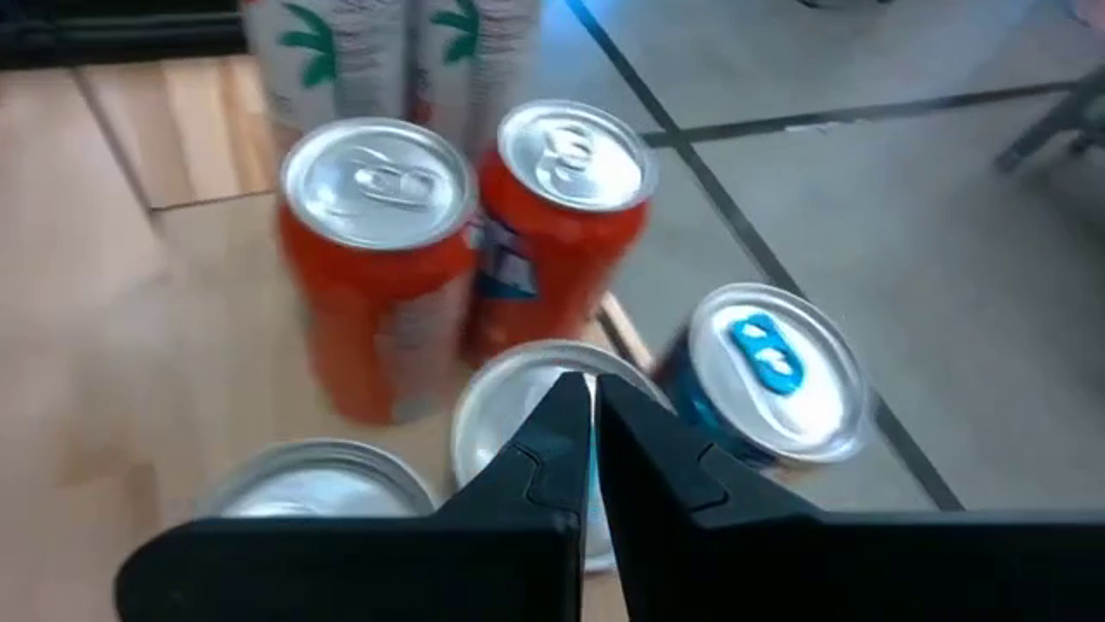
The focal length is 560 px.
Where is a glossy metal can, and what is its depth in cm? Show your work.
Location: (757, 374)
Opposite edges: (690, 320), (862, 444)
Size in the image = sqrt((862 - 690)**2 + (444 - 320)**2) = 212 px
True size ~ 5.2 cm
Distance from the camera = focal length * true size / size in the image = 560 * 5.2 / 212 = 13.7 cm
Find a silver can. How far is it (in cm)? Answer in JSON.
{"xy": [511, 382], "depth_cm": 12.8}
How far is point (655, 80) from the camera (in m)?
2.050
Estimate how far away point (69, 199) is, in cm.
32.7
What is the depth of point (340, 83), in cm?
20.0
